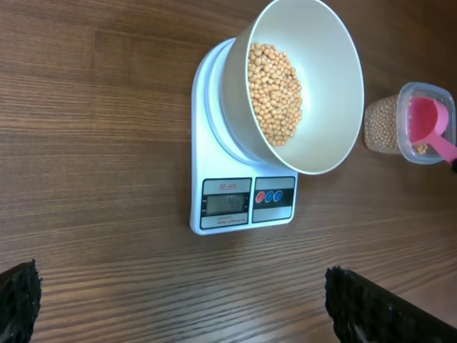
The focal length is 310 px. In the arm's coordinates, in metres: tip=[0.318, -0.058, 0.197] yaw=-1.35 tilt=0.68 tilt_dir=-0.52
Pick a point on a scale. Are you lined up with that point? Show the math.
Scale: at (243, 187)
Going straight down, the gripper lands at: (78, 214)
Offset right in the picture: about 0.176 m
Offset up in the picture: about 0.025 m
Picture right, in the arm's axes = (cos(yaw), sin(yaw)) = (cos(-1.35), sin(-1.35)) = (0.219, -0.976)
Picture up, in the arm's axes = (-sin(yaw), cos(yaw)) = (0.976, 0.219)
Move = offset right * picture right + offset up * picture up = 0.176 * (0.219, -0.976) + 0.025 * (0.976, 0.219) = (0.063, -0.166) m
New position = tip + move = (0.318, -0.058) + (0.063, -0.166) = (0.381, -0.224) m
Length of the move = sqrt(0.063^2 + (-0.166)^2) = 0.178 m
Lined up (within 0.02 m)? 0.178 >= 0.02, so no
